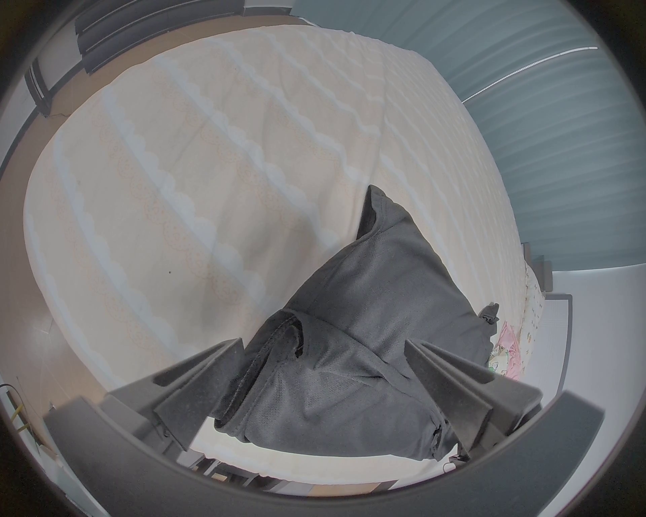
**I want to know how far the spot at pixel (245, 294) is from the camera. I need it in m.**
0.13 m.

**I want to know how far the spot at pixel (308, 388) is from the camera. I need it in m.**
0.13 m.

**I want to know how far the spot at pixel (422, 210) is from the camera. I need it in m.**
0.23 m.

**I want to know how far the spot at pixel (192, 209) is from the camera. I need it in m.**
0.11 m.

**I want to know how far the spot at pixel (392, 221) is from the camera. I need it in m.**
0.17 m.

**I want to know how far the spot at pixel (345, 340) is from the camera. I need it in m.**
0.14 m.

